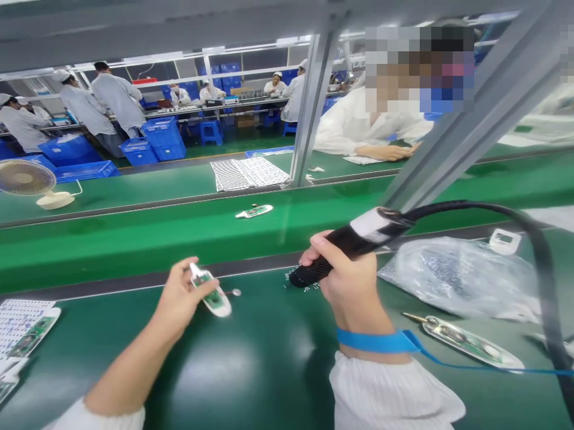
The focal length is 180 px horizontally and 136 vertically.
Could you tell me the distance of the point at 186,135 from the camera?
3.537 metres

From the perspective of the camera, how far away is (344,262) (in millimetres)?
230

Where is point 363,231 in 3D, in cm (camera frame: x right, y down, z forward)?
(7.1, 2.2, 21.6)

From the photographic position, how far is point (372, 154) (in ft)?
3.053

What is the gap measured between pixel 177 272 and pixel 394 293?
389 mm

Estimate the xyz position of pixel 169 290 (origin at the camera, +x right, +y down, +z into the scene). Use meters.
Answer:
(-0.171, 0.151, 0.237)

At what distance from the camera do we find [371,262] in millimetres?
259

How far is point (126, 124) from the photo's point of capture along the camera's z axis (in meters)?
2.429

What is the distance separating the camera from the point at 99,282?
0.293 meters

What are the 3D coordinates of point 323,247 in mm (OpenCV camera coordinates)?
(38, 49, 234)

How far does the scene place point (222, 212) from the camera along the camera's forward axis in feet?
1.736

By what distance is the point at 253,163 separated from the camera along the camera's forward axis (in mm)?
845

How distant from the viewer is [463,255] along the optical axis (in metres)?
0.438
